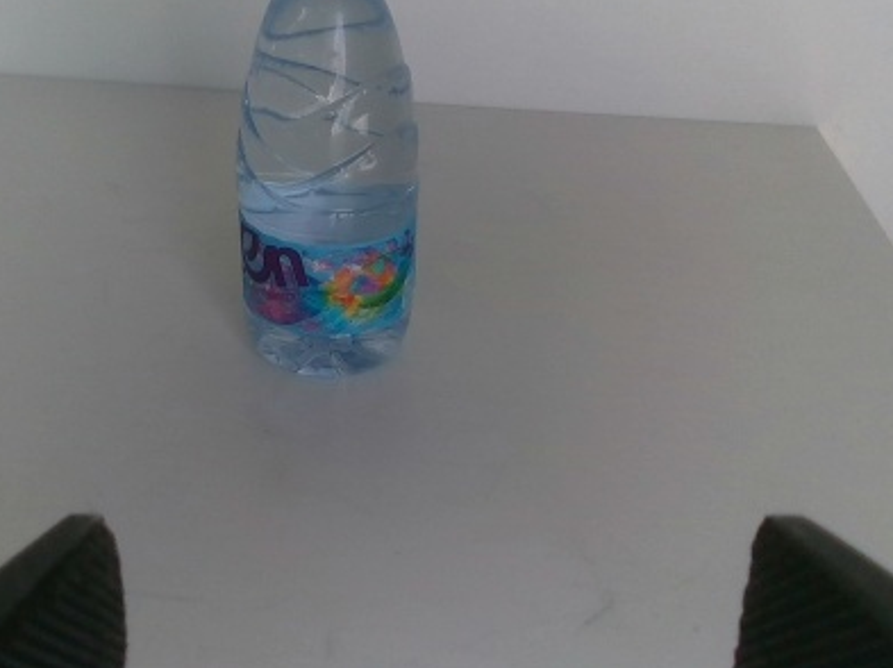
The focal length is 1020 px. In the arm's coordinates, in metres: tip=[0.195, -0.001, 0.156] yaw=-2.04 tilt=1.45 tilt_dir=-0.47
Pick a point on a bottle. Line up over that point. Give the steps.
Bottle: at (326, 135)
Spot straight below the gripper: below the image
Gap right in the image ≈ -0.026 m
Gap up in the image ≈ 0.236 m
Image right, in the arm's axes = (cos(yaw), sin(yaw)) = (cos(-2.04), sin(-2.04)) = (-0.452, -0.892)
Image up, in the arm's axes = (-sin(yaw), cos(yaw)) = (0.892, -0.452)
Move = gap right * image right + gap up * image up = -0.026 * (-0.452, -0.892) + 0.236 * (0.892, -0.452) = (0.222, -0.083) m
New position = tip + move = (0.195, -0.001) + (0.222, -0.083) = (0.417, -0.084) m
Length of the move = sqrt(0.222^2 + (-0.083)^2) = 0.237 m
Lined up already (within 0.02 m)? 0.237 >= 0.02, so no
